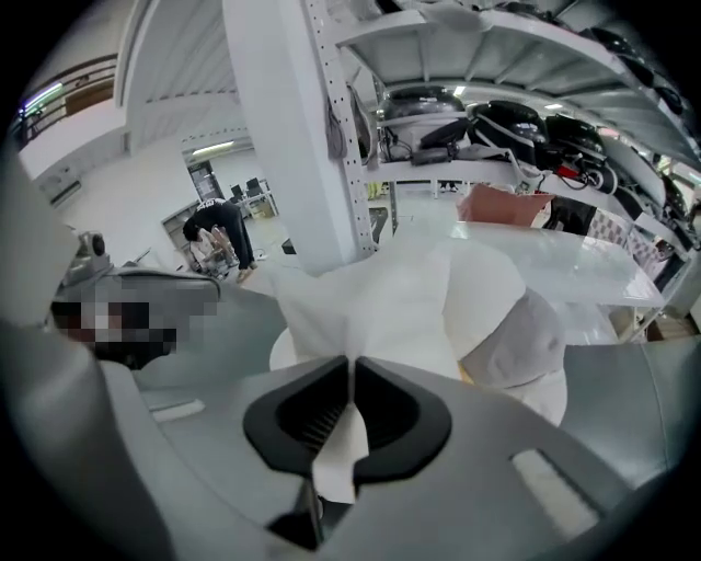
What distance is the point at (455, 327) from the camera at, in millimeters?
423 millimeters
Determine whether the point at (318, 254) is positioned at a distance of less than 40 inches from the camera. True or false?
true
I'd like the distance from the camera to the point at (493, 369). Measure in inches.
13.8 inches
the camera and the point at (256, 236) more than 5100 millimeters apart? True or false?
false
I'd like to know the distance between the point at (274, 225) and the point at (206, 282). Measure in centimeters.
428.1 centimeters
